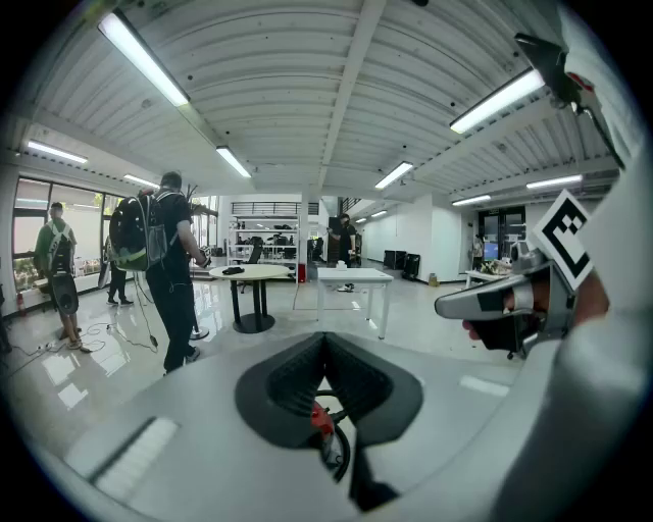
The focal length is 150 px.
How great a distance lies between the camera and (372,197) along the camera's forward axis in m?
4.57

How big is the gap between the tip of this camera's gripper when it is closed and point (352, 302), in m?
2.78

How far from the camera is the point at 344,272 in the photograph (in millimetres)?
1734

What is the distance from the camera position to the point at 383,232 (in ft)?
20.49

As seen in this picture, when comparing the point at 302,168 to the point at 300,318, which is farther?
the point at 302,168

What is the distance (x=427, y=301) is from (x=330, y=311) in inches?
78.88

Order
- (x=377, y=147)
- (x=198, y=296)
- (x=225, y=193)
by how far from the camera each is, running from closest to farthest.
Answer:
(x=377, y=147)
(x=198, y=296)
(x=225, y=193)

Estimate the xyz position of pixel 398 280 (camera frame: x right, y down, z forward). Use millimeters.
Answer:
(2287, 576, 4549)

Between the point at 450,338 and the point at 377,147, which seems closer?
the point at 450,338

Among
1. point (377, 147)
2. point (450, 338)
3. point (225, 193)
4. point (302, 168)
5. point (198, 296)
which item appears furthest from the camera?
point (225, 193)

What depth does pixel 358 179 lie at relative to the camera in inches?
148.81

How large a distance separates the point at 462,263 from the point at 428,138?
4.49m

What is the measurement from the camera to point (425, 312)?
2.24 meters

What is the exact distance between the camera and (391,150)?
2.24 metres

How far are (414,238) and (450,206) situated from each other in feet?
5.30

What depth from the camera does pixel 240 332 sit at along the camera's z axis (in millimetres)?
1598

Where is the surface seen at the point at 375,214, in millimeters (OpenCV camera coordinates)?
(2105, -1997, 6088)

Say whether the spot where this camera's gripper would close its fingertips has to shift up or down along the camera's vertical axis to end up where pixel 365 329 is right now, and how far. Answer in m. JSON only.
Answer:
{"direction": "down", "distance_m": 0.795}

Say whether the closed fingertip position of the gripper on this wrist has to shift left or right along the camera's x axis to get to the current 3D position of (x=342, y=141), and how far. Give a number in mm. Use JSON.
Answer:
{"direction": "right", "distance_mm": 273}

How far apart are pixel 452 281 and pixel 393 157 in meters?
4.36

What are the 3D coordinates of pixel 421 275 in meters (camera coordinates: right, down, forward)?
(2.975, 0.410, 4.301)

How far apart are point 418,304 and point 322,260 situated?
3.78 metres

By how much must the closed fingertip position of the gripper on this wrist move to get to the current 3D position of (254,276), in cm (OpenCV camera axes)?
(-69.3, 8.5, 130.6)

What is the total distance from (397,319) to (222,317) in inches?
98.71

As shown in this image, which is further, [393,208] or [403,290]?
[393,208]

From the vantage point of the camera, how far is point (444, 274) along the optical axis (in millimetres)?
4134

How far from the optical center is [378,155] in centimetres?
248.0
